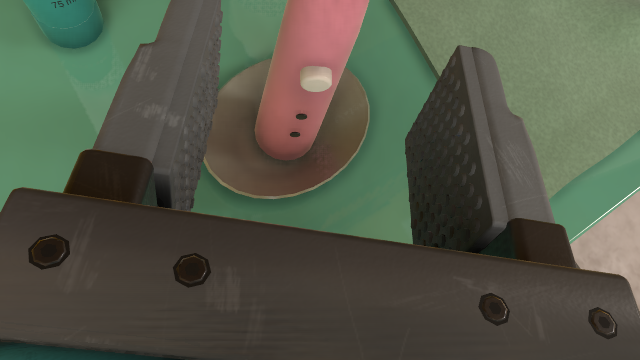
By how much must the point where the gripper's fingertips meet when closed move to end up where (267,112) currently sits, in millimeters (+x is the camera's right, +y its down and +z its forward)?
(-27, -4, 99)

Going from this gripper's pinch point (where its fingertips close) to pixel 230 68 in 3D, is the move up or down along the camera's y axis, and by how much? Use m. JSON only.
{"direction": "up", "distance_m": 0.039}

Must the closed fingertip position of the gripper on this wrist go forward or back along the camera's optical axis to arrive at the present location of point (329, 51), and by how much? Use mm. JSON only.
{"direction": "forward", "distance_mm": 38}

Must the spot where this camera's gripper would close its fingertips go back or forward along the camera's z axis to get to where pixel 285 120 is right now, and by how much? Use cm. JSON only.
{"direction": "forward", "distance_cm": 9.2}

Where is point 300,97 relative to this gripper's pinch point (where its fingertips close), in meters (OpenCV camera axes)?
(-0.010, -0.006, 0.070)

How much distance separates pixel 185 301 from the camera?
0.197 ft

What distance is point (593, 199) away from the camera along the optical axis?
307 mm

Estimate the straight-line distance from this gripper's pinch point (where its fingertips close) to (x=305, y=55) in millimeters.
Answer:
46

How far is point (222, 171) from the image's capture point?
24.6 cm

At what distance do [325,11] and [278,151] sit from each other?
117 millimetres

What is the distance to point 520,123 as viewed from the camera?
0.104m

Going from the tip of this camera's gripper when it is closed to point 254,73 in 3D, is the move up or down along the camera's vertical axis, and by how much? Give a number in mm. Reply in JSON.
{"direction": "up", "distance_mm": 32}

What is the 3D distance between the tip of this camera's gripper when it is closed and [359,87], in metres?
0.148

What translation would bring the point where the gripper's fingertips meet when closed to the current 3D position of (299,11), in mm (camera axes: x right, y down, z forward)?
(-9, -27, 26)

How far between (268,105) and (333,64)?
0.055 m

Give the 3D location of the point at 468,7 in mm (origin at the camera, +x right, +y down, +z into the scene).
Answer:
(102, -119, 327)

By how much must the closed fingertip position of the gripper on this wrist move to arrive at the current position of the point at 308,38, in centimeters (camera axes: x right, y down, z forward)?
(-0.6, -2.0, 3.3)

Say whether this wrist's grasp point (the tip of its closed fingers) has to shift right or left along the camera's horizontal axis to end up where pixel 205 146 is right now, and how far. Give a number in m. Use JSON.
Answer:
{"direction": "left", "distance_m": 0.032}

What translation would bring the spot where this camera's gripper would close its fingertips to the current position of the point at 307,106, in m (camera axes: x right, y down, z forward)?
(-0.007, -0.004, 0.077)
